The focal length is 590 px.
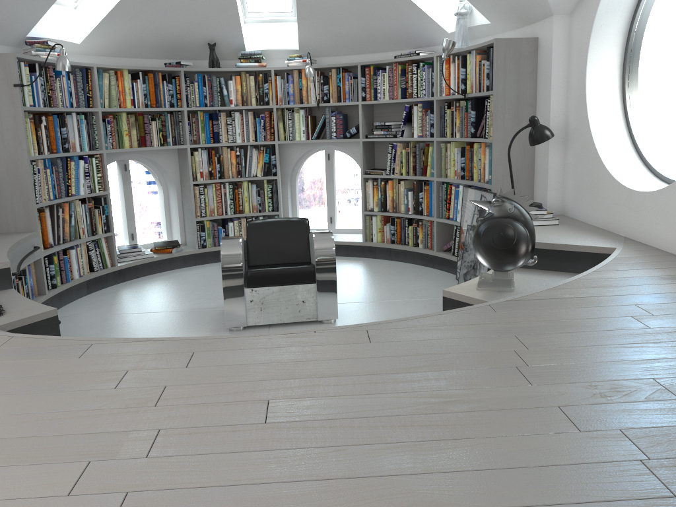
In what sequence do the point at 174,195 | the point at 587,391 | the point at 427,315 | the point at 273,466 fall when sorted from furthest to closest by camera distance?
the point at 174,195
the point at 427,315
the point at 587,391
the point at 273,466

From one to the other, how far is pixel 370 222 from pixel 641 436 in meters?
4.97

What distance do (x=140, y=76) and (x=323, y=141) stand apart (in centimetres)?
194

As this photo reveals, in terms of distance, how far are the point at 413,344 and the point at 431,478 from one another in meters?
0.78

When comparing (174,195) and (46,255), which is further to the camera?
(174,195)

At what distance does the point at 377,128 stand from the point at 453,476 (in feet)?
16.8

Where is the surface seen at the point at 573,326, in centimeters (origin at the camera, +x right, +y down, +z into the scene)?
(86, 33, 215)

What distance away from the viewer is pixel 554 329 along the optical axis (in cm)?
212

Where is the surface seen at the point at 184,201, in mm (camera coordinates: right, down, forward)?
(-1671, -373, 6372)

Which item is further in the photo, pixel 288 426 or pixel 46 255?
pixel 46 255

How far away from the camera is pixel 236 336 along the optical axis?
2167 millimetres

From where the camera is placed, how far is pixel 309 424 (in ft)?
4.97

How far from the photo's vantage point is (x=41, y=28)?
16.4 ft

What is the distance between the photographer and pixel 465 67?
16.8 ft

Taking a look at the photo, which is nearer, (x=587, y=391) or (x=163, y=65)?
(x=587, y=391)

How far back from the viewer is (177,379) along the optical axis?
5.94 feet

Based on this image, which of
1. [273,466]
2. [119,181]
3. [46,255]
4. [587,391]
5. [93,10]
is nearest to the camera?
[273,466]

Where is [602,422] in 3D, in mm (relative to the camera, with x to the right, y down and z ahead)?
(666, 469, 1474)

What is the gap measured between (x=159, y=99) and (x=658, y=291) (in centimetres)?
486

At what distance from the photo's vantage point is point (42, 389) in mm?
1778

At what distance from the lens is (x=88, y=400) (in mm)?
1692

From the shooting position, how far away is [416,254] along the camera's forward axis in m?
5.96

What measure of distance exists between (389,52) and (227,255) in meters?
3.18
